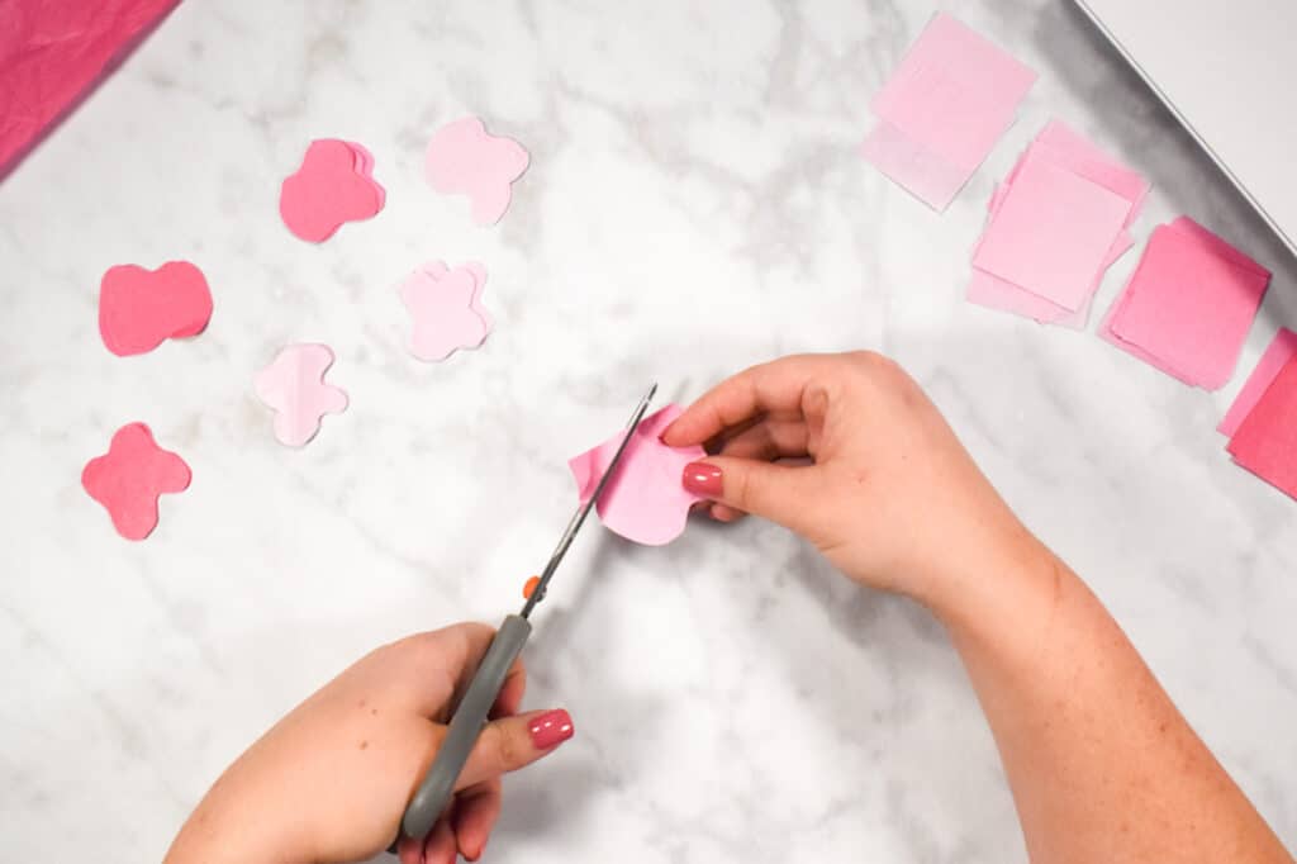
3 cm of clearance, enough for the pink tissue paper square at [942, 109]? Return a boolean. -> false
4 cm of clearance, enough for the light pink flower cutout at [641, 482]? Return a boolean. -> false
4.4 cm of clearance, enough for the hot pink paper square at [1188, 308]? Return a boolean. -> false
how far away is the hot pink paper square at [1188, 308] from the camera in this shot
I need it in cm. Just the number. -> 61.7
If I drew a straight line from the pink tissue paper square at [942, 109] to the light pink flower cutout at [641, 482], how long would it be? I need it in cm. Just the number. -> 22.5
